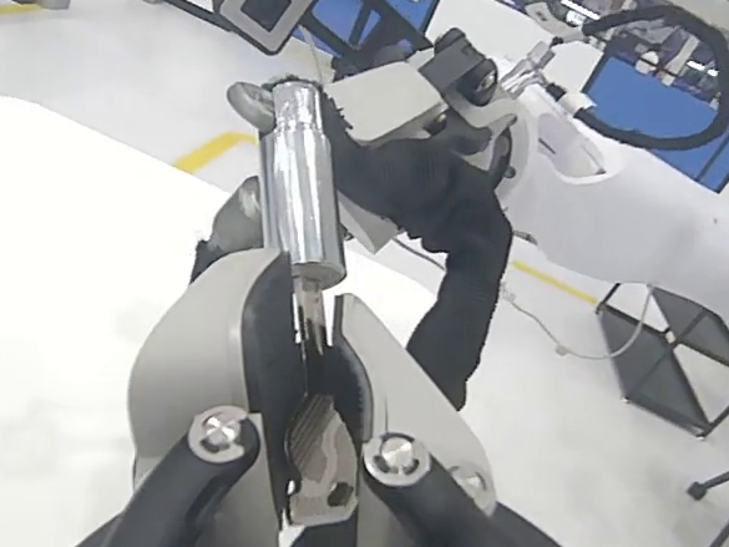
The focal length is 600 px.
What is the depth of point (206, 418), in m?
0.09
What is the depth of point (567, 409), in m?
2.21
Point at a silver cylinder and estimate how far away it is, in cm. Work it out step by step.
Pixel: (293, 155)
Endpoints: (260, 191), (333, 181)
Size in pixels = √((333 − 260)² + (191 − 181)²) = 74 px
Physical size ≈ 1.7 cm
Depth = focal length × physical size ÷ size in pixels = 600 × 1.7 ÷ 74 = 13.8 cm
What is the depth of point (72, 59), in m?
3.07
